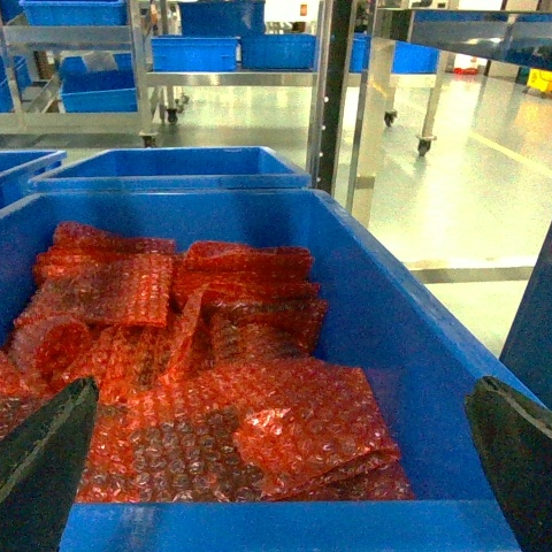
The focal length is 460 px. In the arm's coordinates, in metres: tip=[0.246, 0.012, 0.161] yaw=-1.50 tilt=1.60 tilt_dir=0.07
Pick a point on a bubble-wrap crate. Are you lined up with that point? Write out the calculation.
Bubble-wrap crate: pixel (400, 309)
Going straight down, the gripper lands at: (269, 527)
Error right in the picture ≈ 0.084 m
Error up in the picture ≈ 0.153 m
Picture right, in the arm's axes = (cos(yaw), sin(yaw)) = (cos(-1.50), sin(-1.50)) = (0.071, -0.997)
Picture up, in the arm's axes = (-sin(yaw), cos(yaw)) = (0.997, 0.071)
Move = error right × picture right + error up × picture up = 0.084 × (0.071, -0.997) + 0.153 × (0.997, 0.071) = (0.159, -0.073) m
New position = tip + move = (0.246, 0.012) + (0.159, -0.073) = (0.405, -0.061) m
Length of the move = √(0.159² + (-0.073)²) = 0.175 m
Lined up (within 0.02 m)? 0.175 ≥ 0.02, so no
